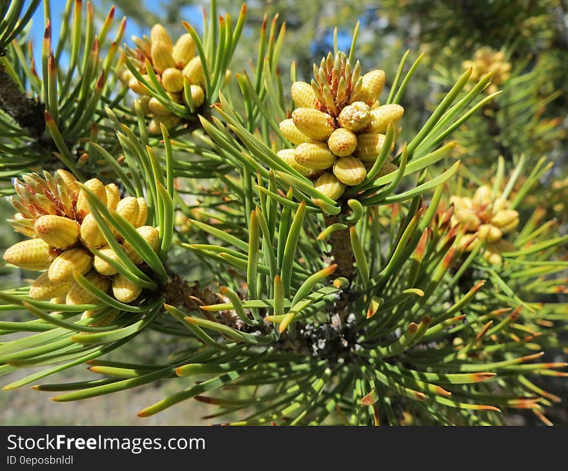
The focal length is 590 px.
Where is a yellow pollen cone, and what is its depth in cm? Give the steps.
Position in the image: (57, 230)
Edges: (34, 224), (78, 237)
Size in the image = √((78 - 34)² + (237 - 224)²) = 46 px
Physical size ≈ 1.1 cm
Depth = focal length · physical size / size in the image = 590 · 1.1 / 46 = 14.1 cm
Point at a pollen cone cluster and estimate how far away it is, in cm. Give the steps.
Position in the image: (72, 237)
Edges: (14, 187), (139, 294)
Size in the image = √((139 - 14)² + (294 - 187)²) = 165 px
Physical size ≈ 4.0 cm
Depth = focal length · physical size / size in the image = 590 · 4.0 / 165 = 14.3 cm
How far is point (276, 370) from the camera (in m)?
0.198
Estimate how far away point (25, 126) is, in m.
0.185
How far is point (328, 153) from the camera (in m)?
0.146
